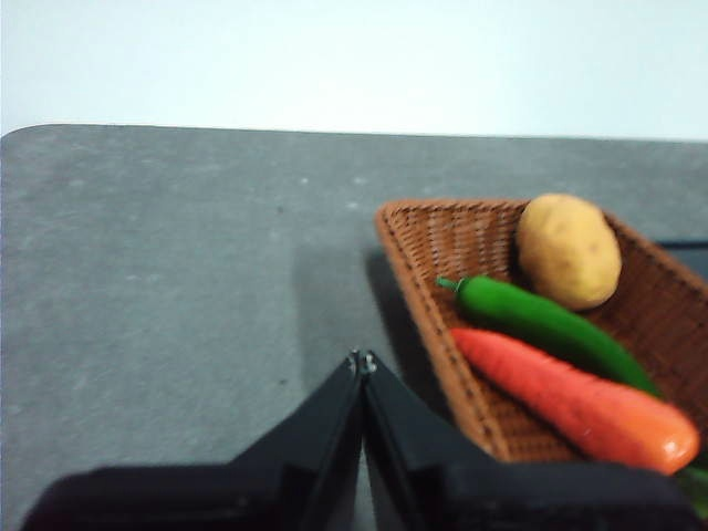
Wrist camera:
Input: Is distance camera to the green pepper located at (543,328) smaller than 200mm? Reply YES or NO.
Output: NO.
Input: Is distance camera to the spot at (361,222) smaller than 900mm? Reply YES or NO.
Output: YES.
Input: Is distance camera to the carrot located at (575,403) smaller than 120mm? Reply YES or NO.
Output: NO.
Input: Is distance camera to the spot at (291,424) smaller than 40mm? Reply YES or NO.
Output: NO.
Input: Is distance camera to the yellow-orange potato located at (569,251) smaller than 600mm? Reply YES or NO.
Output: YES.
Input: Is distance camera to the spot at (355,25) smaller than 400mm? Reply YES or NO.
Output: NO.
